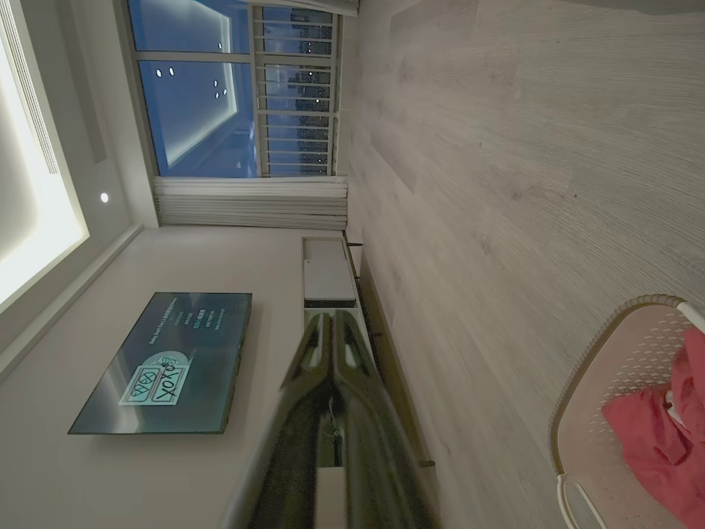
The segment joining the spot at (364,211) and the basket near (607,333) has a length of 263 centimeters.
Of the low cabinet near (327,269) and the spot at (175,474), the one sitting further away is the low cabinet near (327,269).
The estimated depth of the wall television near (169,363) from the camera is 208 centimeters.
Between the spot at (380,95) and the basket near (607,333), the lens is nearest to the basket near (607,333).
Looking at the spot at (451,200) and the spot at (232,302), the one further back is the spot at (232,302).
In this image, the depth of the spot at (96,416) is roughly 175 centimeters.
